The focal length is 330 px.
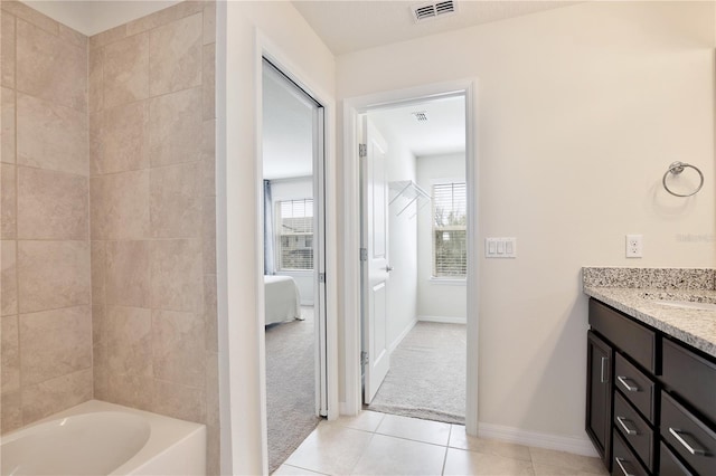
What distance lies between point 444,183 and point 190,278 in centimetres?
425

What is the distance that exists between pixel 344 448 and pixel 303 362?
1.55 m

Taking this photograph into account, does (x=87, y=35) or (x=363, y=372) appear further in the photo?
(x=363, y=372)

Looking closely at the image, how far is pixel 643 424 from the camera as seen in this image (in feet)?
3.92

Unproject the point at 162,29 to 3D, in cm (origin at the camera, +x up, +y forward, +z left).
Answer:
(94, 149, 88)

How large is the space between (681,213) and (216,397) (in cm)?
239

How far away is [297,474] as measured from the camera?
1.70 m

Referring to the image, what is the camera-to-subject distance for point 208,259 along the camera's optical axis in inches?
54.5

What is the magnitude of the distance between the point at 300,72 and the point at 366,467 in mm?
2164

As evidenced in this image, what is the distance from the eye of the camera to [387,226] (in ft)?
9.80

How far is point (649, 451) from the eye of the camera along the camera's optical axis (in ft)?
3.77

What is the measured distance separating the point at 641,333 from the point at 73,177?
2526 millimetres

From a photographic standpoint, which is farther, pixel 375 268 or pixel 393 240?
pixel 393 240

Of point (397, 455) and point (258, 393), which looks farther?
point (397, 455)

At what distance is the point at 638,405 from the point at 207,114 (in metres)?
2.04

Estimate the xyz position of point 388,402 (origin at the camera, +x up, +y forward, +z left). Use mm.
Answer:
(-1220, 2449, -228)

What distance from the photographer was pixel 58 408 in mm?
1514

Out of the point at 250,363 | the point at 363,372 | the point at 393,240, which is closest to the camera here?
the point at 250,363

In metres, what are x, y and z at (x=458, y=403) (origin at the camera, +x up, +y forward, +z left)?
(-1.22, 2.42, -0.73)

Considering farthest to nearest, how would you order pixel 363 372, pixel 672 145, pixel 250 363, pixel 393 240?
pixel 393 240, pixel 363 372, pixel 672 145, pixel 250 363

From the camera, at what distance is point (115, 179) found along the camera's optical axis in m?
1.60

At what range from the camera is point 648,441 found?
3.80ft

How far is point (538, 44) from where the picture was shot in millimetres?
1886
